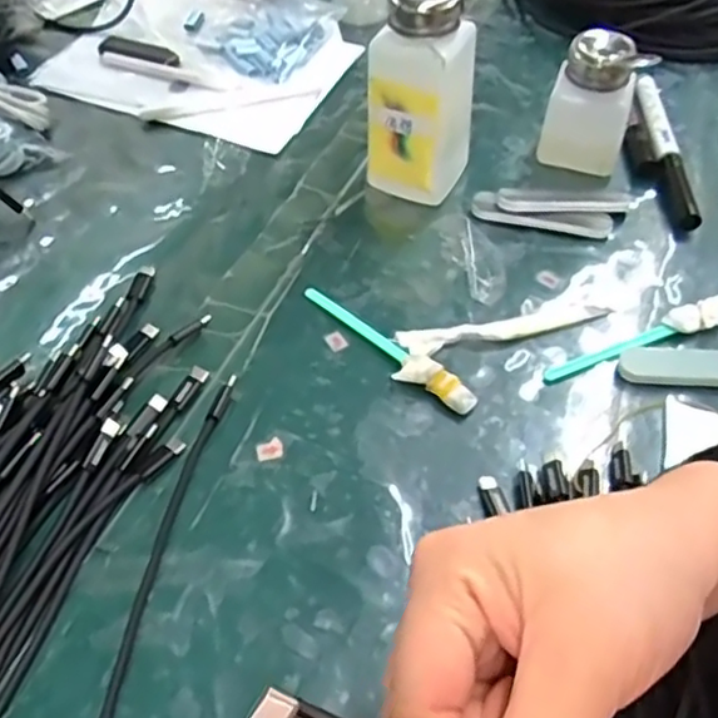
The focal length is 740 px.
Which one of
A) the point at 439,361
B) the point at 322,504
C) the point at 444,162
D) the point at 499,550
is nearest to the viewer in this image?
the point at 499,550

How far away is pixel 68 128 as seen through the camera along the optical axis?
540mm

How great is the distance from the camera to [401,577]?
32.3cm

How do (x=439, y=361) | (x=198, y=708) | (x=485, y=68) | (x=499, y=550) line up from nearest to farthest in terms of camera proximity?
(x=499, y=550)
(x=198, y=708)
(x=439, y=361)
(x=485, y=68)

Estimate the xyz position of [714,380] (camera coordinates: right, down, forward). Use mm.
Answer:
(185, 11, 379)

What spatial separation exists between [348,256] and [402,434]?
5.15 inches

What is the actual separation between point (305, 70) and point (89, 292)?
0.249m

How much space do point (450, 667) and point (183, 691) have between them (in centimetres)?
16.4

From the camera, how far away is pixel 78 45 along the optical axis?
59.7cm

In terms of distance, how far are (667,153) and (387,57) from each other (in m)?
0.207

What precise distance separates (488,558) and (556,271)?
0.283 meters

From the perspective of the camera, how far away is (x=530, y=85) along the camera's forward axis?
1.849ft

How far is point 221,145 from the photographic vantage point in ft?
1.695

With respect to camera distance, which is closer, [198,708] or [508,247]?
[198,708]

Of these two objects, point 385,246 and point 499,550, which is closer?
point 499,550

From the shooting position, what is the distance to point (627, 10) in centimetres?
59.1

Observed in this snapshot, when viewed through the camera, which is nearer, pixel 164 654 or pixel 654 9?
pixel 164 654

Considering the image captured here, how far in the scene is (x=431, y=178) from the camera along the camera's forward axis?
1.489ft

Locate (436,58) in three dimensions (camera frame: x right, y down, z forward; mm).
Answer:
(42, -162, 397)

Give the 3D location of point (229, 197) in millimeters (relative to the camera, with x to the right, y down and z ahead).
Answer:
(-84, -105, 488)

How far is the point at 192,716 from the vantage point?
29.5 centimetres

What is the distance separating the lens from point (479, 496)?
348mm

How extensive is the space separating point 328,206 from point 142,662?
283 mm
